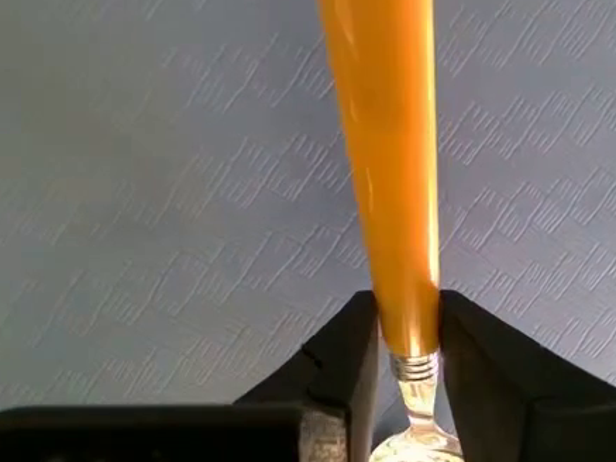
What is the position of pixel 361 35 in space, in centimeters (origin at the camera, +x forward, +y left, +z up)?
(6.7, -0.8, 2.9)

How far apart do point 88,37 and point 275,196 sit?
55 millimetres

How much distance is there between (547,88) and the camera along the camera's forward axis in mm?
117

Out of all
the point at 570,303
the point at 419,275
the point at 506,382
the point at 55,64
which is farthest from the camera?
the point at 570,303

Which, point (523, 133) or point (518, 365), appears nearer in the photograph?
point (518, 365)

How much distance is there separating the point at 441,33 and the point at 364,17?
0.187ft

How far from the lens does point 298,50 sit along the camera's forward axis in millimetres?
112

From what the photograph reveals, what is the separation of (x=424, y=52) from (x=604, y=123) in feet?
0.271

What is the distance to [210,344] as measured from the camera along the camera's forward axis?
4.99 inches

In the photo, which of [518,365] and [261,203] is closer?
[518,365]

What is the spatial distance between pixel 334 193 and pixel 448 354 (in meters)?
0.051

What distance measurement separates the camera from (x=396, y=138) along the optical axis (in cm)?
7.5

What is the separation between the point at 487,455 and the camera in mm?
72

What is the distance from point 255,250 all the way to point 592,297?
0.104 metres

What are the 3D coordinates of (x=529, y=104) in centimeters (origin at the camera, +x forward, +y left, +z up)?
(11.8, -6.1, 3.5)

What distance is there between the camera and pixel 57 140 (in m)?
0.113

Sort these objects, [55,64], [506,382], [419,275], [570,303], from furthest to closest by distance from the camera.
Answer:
[570,303] > [55,64] > [419,275] > [506,382]

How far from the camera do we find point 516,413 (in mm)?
60

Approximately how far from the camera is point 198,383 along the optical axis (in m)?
0.129

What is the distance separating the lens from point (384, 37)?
6.7cm

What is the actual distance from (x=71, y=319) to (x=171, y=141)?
0.052 metres

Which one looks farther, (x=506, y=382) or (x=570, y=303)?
(x=570, y=303)

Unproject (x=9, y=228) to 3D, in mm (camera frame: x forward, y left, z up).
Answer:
(117, 70, 1)
